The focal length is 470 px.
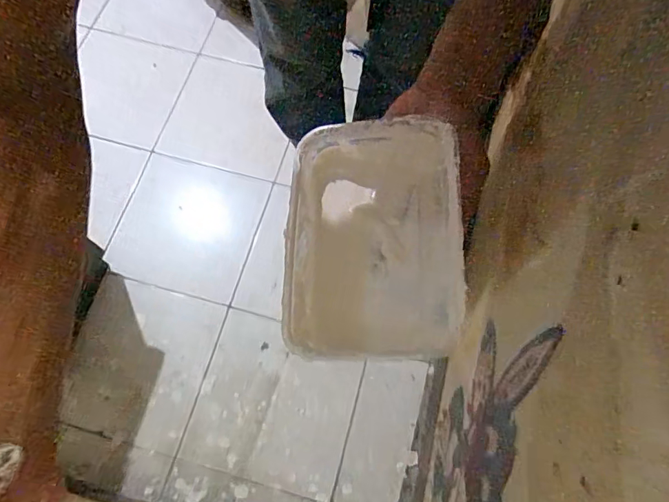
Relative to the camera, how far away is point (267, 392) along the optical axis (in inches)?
35.29

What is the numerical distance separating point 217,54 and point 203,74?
6.4 cm

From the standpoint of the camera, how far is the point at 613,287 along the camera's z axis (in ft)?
1.17

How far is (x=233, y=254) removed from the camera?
1010 mm

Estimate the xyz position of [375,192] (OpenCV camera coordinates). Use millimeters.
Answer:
(31, -45, 363)

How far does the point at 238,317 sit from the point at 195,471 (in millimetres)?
285

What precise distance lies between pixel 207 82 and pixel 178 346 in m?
0.65

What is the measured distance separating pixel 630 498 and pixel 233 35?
48.08 inches

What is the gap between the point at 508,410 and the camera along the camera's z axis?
507 mm

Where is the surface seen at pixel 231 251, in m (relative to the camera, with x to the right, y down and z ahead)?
(-0.222, 0.001, 1.015)

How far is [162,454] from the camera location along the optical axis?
86.1 centimetres

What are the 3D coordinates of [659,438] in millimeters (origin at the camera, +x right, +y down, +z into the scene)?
(188, 108, 274)

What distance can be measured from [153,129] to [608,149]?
3.258ft

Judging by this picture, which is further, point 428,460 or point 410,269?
point 428,460

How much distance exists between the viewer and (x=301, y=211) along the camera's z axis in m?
0.35

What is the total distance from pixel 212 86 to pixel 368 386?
0.81 meters

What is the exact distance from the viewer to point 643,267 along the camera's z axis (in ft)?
1.07

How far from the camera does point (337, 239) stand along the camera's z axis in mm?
353

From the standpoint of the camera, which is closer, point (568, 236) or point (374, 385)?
point (568, 236)

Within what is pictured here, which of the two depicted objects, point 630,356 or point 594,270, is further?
point 594,270

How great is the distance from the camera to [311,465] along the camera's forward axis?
0.86 m

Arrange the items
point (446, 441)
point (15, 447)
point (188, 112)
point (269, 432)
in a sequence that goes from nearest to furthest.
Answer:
1. point (15, 447)
2. point (446, 441)
3. point (269, 432)
4. point (188, 112)

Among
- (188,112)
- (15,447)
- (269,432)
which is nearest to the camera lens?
(15,447)
